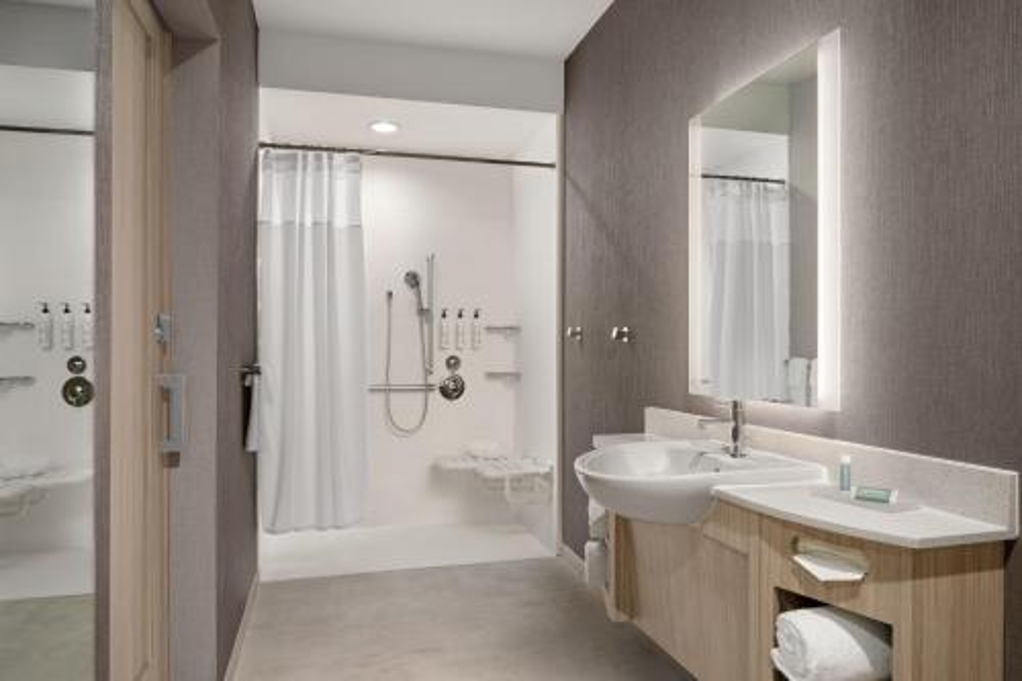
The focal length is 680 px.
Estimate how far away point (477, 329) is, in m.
4.418
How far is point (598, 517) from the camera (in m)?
2.561
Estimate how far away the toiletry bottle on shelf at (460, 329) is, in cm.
439.8
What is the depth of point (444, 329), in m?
4.387
